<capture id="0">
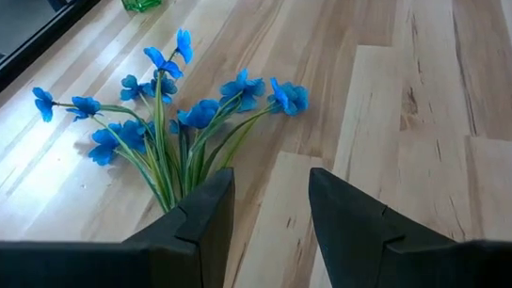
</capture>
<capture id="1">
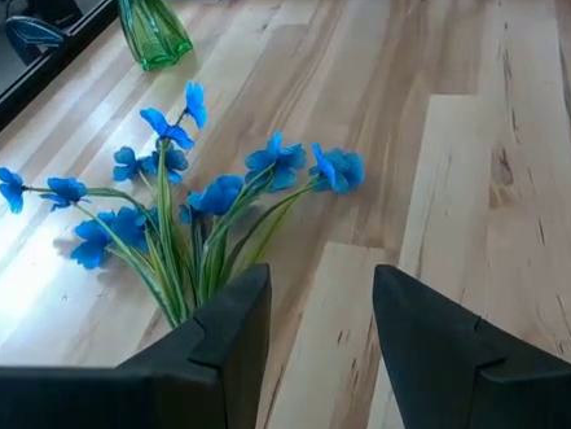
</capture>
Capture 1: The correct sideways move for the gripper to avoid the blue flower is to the right.
